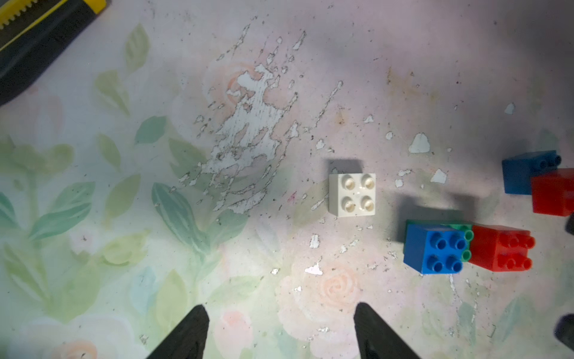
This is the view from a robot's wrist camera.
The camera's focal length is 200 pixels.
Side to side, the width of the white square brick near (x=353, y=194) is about 1.4 in.
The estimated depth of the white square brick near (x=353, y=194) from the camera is 6.1 in.
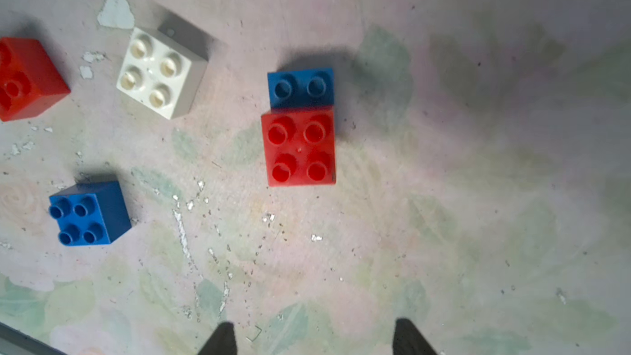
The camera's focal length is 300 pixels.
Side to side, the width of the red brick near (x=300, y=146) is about 1.2 in.
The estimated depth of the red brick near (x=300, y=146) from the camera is 5.4 in.
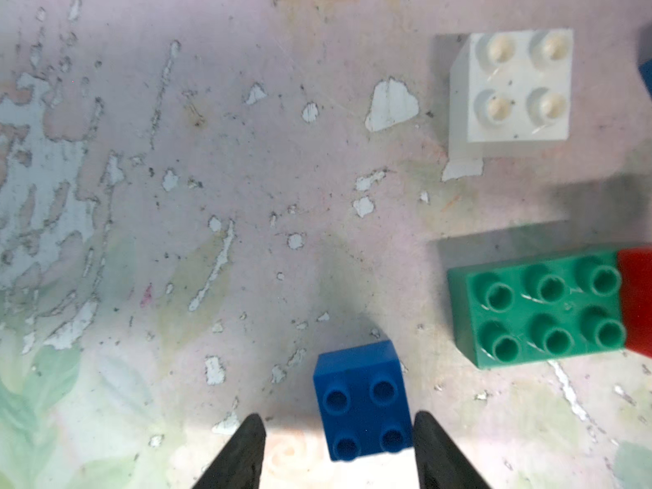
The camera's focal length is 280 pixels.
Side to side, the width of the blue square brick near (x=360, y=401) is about 1.2 in.
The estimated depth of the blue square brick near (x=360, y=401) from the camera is 3.7 in.
